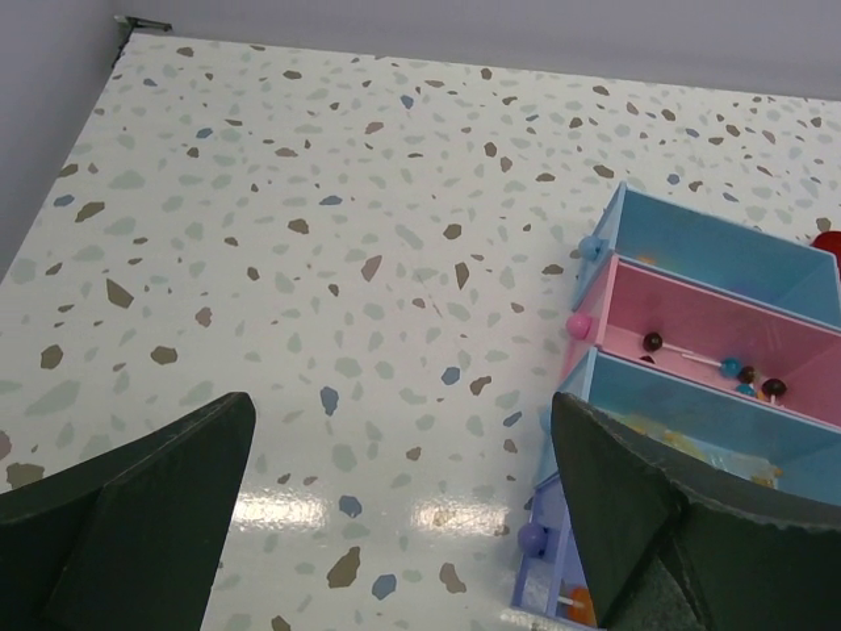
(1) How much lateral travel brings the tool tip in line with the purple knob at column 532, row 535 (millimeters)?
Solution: 66 mm right
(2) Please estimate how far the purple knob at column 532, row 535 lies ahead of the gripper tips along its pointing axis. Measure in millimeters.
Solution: 19 mm
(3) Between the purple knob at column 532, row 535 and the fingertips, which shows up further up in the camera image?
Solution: the fingertips
